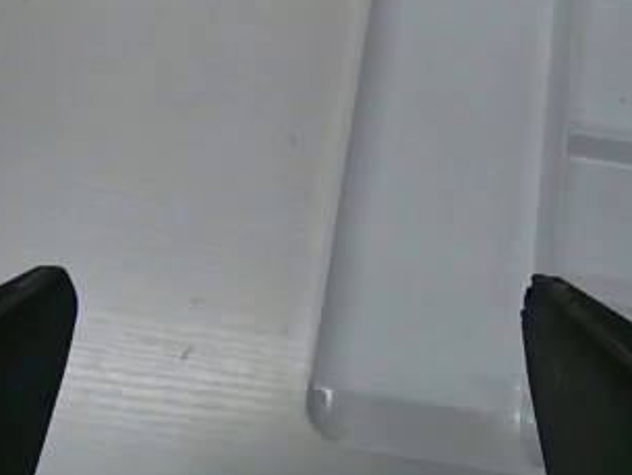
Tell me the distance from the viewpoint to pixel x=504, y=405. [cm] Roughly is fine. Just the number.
40
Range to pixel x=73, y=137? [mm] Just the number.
419
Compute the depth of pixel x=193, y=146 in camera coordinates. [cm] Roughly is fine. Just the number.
42
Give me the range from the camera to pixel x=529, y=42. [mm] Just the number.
435
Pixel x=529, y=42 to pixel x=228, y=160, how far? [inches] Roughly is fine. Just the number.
7
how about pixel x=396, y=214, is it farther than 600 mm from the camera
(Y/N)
N
